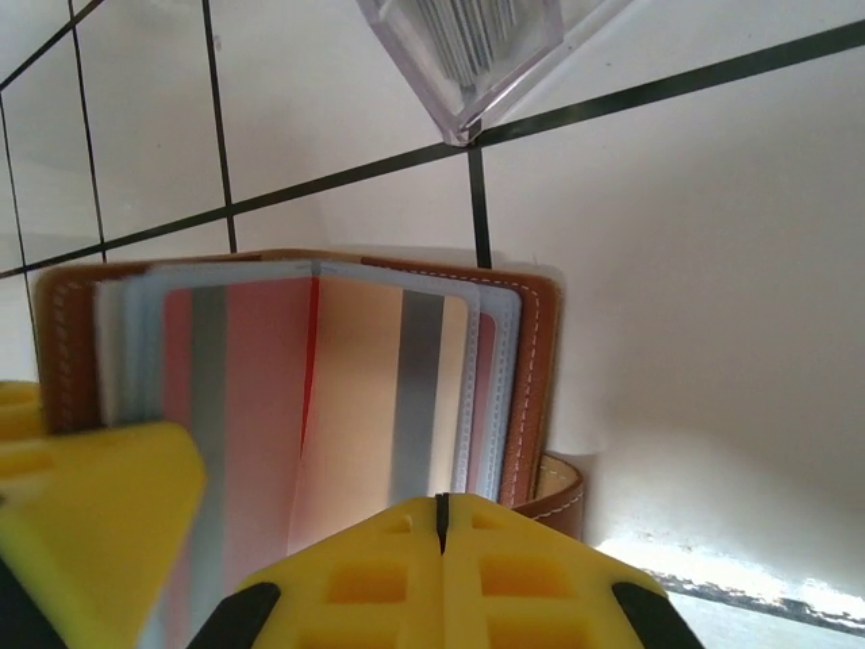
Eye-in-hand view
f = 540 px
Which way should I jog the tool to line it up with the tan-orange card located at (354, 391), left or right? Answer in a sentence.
With the gripper as reference, the tan-orange card located at (354, 391) sits to the left.
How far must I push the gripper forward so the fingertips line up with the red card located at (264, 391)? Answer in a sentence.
The approach-axis offset between the TCP and the red card located at (264, 391) is 5.2 centimeters.
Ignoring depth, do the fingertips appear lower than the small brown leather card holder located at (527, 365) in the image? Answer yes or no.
Yes.
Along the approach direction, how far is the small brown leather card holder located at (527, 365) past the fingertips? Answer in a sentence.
In the gripper's forward direction, the gap from the tips to the small brown leather card holder located at (527, 365) measures 3.6 centimeters.
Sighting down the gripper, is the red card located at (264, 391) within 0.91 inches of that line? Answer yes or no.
no
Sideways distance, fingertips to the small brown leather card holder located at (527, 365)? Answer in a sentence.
Measured sideways from the fingers, the position of the small brown leather card holder located at (527, 365) is 1.9 centimeters right.
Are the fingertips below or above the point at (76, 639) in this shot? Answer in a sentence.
The fingertips appear above the point at (76, 639) in the shot.
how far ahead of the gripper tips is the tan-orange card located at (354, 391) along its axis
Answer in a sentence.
The fingertips would come level with the tan-orange card located at (354, 391) after a forward move of 5.8 centimeters.
